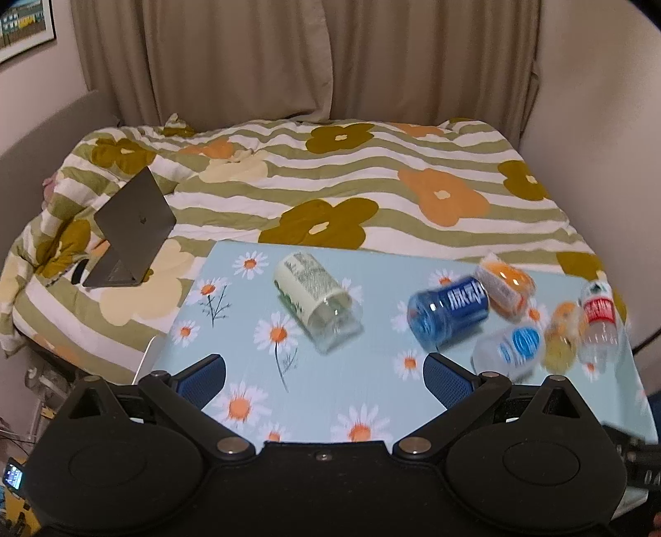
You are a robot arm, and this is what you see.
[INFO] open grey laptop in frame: 1
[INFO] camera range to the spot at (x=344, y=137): 107 cm
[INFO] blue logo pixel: (x=526, y=341)
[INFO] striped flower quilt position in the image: (x=331, y=182)
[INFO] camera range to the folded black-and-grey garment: not in this picture
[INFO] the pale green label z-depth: 33 cm
